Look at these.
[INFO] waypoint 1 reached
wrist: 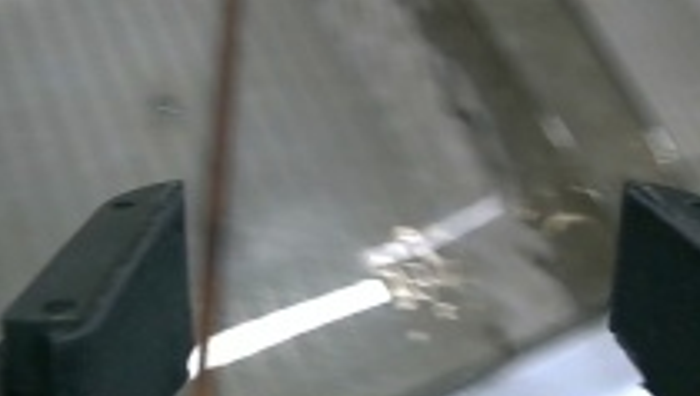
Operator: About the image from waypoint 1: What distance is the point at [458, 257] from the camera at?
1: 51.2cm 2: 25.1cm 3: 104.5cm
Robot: 2
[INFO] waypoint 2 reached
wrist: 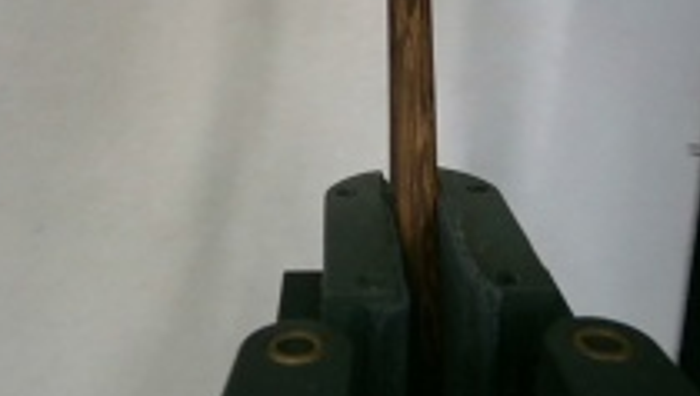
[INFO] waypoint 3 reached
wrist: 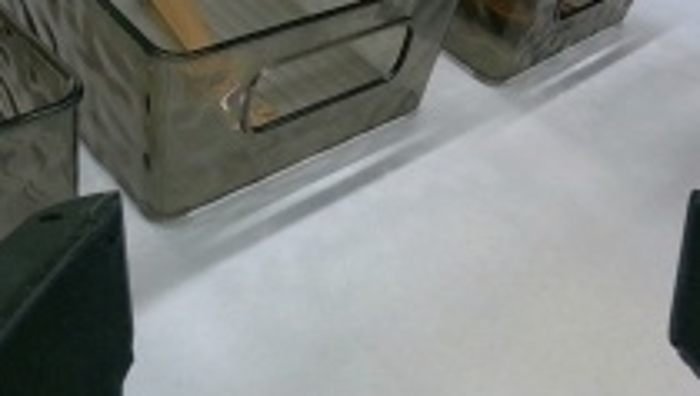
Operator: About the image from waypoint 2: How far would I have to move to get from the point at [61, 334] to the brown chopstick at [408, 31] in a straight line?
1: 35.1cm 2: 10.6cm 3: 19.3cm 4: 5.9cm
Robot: 2
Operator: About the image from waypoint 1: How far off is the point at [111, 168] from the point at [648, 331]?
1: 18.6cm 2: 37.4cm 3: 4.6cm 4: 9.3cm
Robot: 1
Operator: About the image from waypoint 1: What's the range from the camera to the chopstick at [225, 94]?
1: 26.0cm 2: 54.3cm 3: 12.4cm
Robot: 1
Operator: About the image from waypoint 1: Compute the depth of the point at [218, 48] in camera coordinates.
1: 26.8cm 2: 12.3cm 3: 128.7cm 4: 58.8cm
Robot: 1
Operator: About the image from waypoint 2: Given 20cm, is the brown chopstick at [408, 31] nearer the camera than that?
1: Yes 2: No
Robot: 1
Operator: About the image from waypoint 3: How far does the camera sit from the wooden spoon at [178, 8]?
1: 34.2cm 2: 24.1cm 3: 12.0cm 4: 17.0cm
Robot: 1
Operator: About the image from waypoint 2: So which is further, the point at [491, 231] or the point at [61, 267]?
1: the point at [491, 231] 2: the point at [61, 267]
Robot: 2
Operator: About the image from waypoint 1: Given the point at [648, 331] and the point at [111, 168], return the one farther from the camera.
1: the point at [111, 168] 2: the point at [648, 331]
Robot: 1
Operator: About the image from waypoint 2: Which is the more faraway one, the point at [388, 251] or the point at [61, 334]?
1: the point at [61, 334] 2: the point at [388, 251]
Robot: 1
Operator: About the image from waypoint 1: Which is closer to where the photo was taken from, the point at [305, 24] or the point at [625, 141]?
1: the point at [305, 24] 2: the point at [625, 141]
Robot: 2
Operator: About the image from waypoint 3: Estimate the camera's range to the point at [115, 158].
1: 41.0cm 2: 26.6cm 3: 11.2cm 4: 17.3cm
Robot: 2
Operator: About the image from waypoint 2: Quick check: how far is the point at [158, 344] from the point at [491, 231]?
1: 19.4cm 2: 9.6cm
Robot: 2
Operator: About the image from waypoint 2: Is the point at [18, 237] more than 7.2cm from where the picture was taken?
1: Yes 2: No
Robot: 1
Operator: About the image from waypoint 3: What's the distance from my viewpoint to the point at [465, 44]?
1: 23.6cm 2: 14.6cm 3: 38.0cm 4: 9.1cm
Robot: 3
